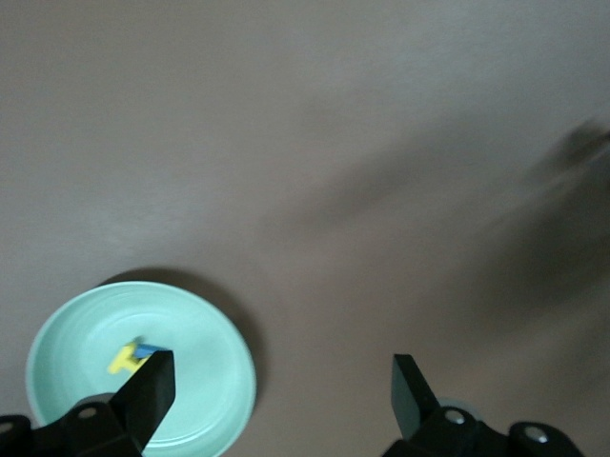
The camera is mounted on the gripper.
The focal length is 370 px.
How far ahead, along the approach direction, is the mint green plate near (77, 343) from the gripper fingers?
Still 0.172 meters.
If the gripper were to line up with the mint green plate, would it shift left or right?
I'm going with left.
